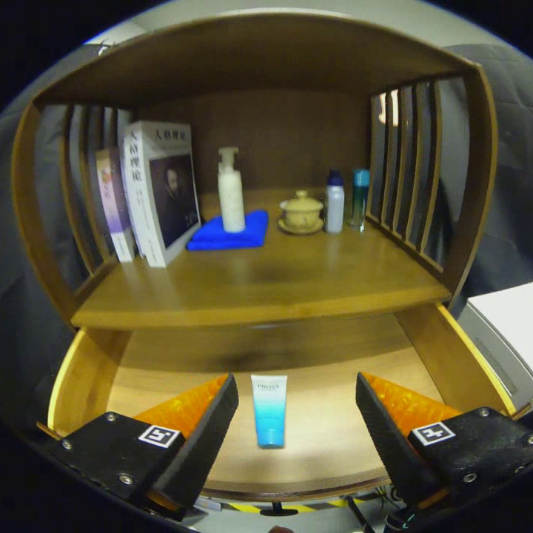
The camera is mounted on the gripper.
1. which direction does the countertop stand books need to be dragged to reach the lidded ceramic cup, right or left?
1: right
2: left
1
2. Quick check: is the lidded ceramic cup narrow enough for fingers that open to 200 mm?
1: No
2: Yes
2
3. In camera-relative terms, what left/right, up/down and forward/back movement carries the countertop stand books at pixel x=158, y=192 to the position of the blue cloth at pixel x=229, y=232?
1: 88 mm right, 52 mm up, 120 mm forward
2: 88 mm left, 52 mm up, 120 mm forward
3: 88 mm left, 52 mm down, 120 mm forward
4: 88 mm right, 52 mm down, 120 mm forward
4
